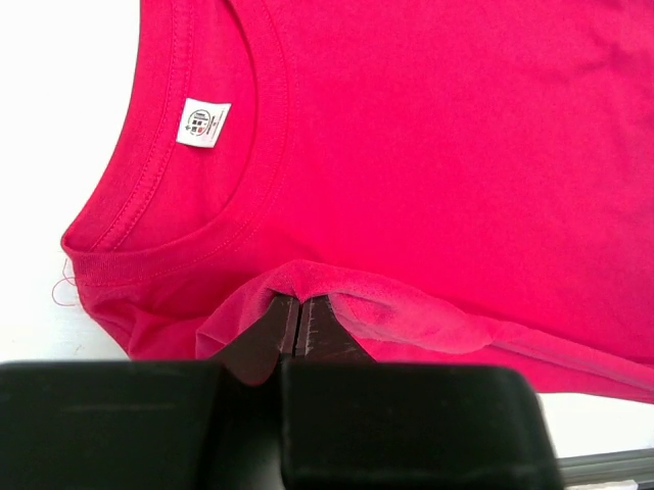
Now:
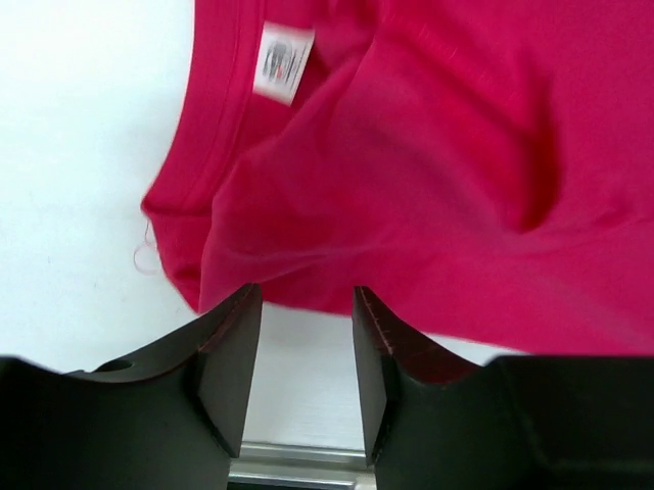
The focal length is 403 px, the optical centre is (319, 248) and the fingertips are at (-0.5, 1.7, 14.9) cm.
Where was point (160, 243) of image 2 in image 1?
[79, 279]
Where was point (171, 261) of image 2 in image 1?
[90, 296]
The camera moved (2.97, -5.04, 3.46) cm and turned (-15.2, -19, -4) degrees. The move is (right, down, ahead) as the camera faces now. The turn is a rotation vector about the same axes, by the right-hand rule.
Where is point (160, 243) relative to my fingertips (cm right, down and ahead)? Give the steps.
Match in image 1: (79, 279)
Lens distortion: small
Without the rotation = (79, 279) rotated by (15.2, 19, 4) degrees = (235, 162)
Disparity in y = 162 - 243 = -81 px
Pixels from centre = 162 - 248 = -86 px
Depth = (focal length × move down - pixels from centre × move ahead) / disparity = (403 × (-5.04) - (-86) × 3.46) / (-81) = (-2031.12 - (-297.56)) / (-81) = -1733.56 / (-81) = 21.4 cm
Right of the camera = (x - centre x) × depth / focal length = (160 - 319) × 21.4 / 403 = -8.4 cm
Down from the camera = (y - centre y) × depth / focal length = (243 - 248) × 21.4 / 403 = -0.3 cm
Offset = (right, down, depth) - fingertips = (-8.4, -0.3, 21.4) - (-0.5, 1.7, 14.9) = (-7.9, -2.0, 6.5) cm
Would closing now pinch that exact spot? no
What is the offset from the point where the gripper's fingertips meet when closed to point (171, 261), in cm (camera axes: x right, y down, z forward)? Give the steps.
Match in image 1: (90, 296)
Lens distortion: small
Without the rotation = (90, 296) rotated by (15.2, 19, 4) degrees = (244, 178)
Disparity in y = 178 - 261 = -83 px
Pixels from centre = 178 - 248 = -70 px
Depth = (focal length × move down - pixels from centre × move ahead) / disparity = (403 × (-5.04) - (-70) × 3.46) / (-83) = (-2031.12 - (-242.2)) / (-83) = -1788.92 / (-83) = 21.6 cm
Right of the camera = (x - centre x) × depth / focal length = (171 - 319) × 21.6 / 403 = -7.9 cm
Down from the camera = (y - centre y) × depth / focal length = (261 - 248) × 21.6 / 403 = 0.7 cm
Offset = (right, down, depth) - fingertips = (-7.9, 0.7, 21.6) - (-0.5, 1.7, 14.9) = (-7.4, -1.0, 6.7) cm
Would closing now pinch that exact spot? no
